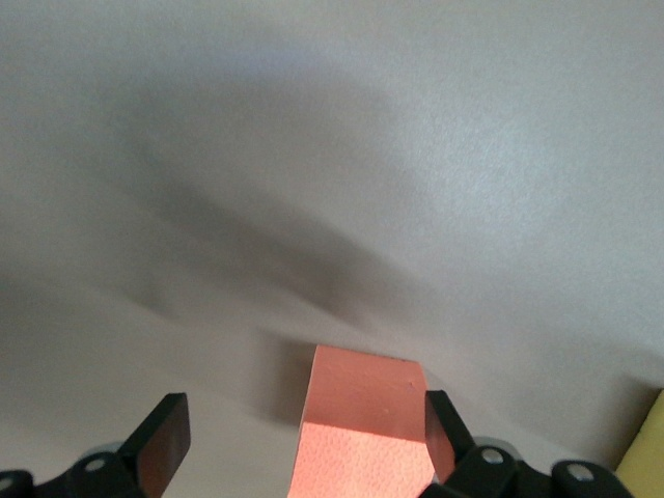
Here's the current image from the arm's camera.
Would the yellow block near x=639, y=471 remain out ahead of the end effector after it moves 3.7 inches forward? No
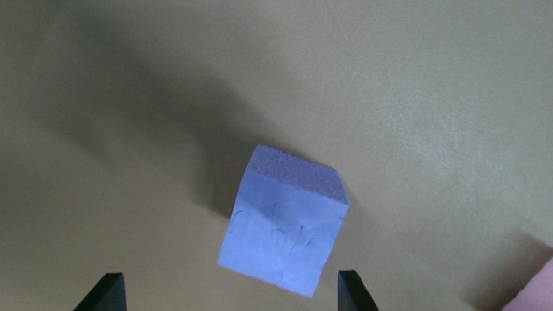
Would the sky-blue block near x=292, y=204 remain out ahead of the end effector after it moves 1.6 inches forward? No
